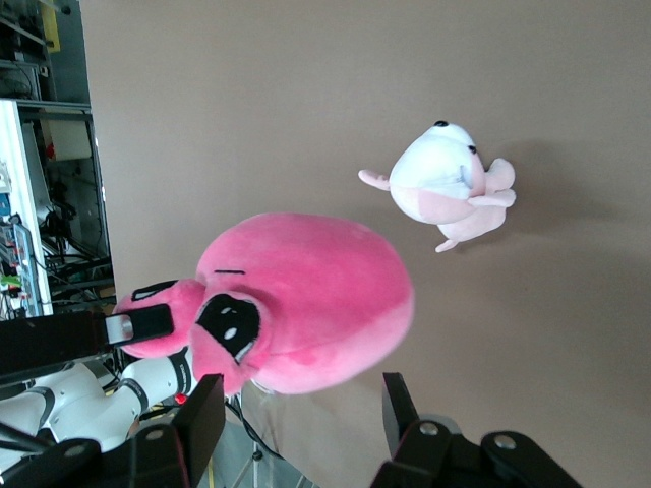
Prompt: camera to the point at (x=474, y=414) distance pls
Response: ~61.8 cm

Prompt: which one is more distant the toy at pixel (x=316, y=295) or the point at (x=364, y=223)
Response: the point at (x=364, y=223)

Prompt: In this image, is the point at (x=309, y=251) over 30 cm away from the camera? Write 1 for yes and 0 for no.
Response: 0

